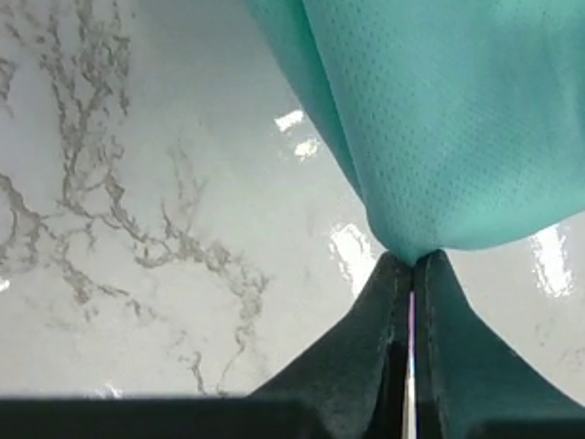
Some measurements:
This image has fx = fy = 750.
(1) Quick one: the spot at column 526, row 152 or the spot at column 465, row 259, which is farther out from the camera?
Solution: The spot at column 465, row 259.
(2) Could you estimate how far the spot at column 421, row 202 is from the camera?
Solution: 13.4 centimetres or so.
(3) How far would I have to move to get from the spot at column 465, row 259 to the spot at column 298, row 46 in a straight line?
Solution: Just about 12.7 centimetres.
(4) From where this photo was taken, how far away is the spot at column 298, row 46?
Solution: About 13.6 centimetres from the camera.
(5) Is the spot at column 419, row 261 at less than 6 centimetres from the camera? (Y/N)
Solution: N
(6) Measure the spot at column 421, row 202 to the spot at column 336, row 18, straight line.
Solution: I get 3.6 centimetres.
